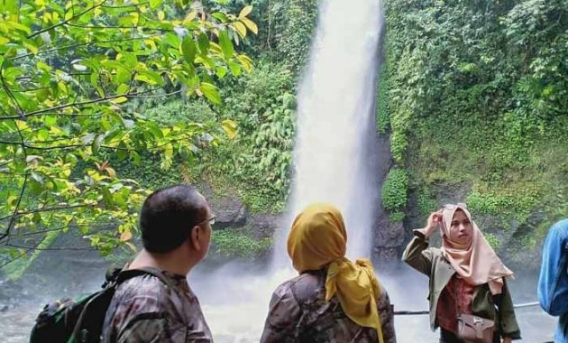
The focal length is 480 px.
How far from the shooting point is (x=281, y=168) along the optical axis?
11.4m

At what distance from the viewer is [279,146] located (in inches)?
457

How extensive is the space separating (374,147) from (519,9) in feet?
13.2

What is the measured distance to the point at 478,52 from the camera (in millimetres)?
9586

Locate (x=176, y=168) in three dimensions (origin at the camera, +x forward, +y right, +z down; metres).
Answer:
(11.89, -2.67, -0.08)

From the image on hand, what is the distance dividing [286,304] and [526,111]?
9157mm

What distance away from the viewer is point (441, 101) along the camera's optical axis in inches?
404

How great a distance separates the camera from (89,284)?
34.3ft

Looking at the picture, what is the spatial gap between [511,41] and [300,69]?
4.92m

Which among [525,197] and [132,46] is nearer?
[132,46]

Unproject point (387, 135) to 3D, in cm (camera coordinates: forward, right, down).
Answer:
(1107, 238, -82)

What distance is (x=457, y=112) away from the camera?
398 inches

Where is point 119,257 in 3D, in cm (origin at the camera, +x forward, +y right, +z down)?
(1072, -367, 192)

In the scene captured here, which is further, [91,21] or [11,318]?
[11,318]

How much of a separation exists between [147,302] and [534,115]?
9604mm

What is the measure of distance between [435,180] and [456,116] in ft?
4.66

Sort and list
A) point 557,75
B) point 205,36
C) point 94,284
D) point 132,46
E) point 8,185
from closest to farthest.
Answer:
point 205,36 < point 132,46 < point 8,185 < point 557,75 < point 94,284

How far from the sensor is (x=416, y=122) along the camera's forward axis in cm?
1048

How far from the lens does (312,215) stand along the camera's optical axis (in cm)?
164

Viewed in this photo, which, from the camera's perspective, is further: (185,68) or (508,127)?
(508,127)

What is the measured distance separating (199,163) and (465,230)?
960 cm

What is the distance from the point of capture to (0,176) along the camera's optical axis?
6.38ft

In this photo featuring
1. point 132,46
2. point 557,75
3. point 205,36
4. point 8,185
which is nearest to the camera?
point 205,36
